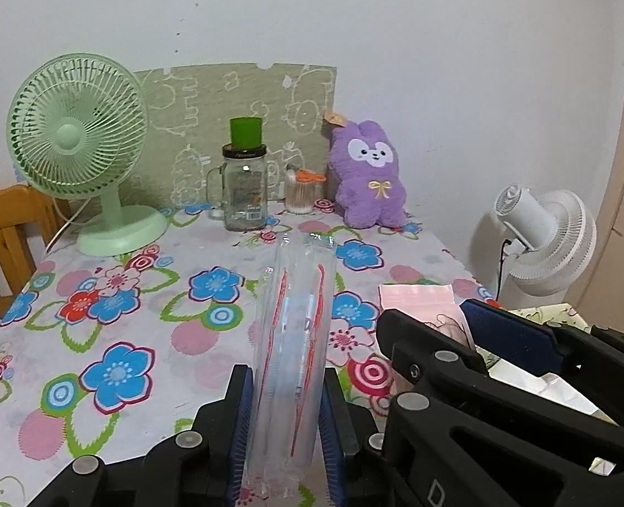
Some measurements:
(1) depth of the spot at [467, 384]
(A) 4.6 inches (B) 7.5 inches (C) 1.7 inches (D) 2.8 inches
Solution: D
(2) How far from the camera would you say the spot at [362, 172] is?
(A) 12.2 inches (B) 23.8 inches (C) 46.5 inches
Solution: B
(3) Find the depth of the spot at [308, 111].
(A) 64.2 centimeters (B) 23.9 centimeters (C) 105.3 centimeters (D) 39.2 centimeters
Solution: A
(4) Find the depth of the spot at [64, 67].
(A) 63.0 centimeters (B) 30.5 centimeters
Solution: B
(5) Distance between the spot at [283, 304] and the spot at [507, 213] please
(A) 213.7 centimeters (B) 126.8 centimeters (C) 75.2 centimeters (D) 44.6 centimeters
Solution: C
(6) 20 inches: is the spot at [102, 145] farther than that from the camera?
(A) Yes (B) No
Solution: B
